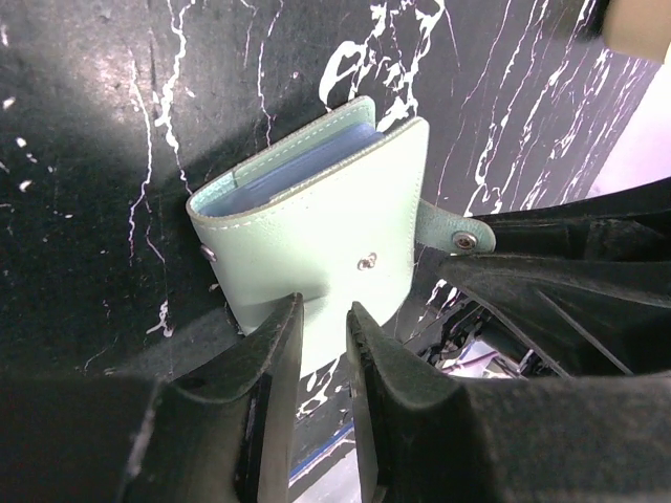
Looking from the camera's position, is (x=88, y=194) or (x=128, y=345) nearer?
(x=88, y=194)

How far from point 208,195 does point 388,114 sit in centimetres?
8.0

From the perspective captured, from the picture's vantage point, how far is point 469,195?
10.22 inches

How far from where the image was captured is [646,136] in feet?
1.701

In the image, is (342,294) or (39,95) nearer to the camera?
(39,95)

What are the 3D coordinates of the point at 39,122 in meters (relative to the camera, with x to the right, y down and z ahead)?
(-0.057, -0.026, 0.080)

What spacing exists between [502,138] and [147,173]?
0.218m

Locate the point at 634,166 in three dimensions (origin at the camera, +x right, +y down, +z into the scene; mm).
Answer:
(411, -118, 544)

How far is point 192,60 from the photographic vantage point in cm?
9.5

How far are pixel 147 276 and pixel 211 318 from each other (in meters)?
0.035

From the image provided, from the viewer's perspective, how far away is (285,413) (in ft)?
0.332

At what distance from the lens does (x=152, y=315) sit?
12.7 cm

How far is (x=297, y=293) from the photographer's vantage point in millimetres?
140

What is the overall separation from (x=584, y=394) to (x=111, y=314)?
0.384 feet

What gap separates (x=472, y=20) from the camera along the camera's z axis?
164mm

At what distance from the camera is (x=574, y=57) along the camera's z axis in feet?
0.858

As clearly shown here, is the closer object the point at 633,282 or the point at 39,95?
the point at 39,95
